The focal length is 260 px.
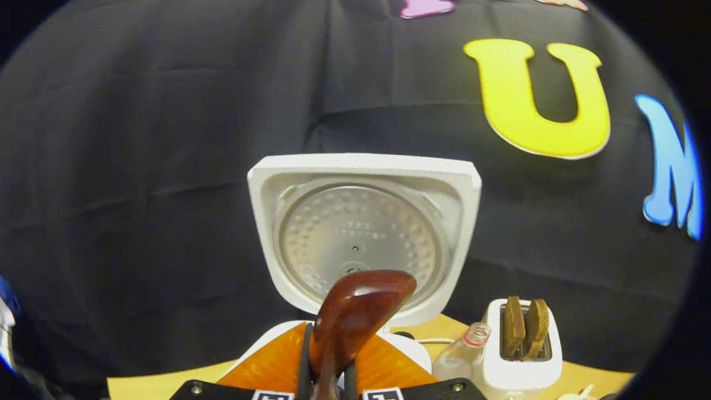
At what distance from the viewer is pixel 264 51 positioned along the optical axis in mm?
712

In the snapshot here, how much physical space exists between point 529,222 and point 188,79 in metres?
1.028

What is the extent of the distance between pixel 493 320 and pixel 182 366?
112.9cm

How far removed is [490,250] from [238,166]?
778mm

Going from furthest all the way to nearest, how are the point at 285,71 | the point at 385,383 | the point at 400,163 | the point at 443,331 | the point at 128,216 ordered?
1. the point at 285,71
2. the point at 128,216
3. the point at 443,331
4. the point at 400,163
5. the point at 385,383

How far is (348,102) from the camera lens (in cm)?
67.5

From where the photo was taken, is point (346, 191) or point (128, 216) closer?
point (346, 191)

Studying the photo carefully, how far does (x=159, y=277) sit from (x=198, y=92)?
0.721 metres

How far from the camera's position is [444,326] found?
0.435 metres

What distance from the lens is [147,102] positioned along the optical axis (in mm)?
517

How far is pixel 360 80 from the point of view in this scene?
65.0cm

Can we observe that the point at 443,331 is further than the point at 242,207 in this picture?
No

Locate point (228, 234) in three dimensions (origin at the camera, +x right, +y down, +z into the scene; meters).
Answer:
(-0.436, 0.130, 0.773)

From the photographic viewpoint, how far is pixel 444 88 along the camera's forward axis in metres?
0.513

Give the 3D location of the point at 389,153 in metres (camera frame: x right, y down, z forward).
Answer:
(0.087, -0.133, 0.612)

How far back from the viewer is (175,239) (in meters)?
0.654

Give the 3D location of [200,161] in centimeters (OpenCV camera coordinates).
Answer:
(-48.1, -14.8, 67.3)

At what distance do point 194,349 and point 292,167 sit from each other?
106.0cm

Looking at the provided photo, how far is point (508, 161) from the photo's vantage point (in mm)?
453

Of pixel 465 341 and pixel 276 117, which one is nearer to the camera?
pixel 465 341

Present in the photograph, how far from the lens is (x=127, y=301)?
0.520 meters

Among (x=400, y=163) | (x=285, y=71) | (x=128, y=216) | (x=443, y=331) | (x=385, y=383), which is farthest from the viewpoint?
(x=285, y=71)

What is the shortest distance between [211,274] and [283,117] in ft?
2.271
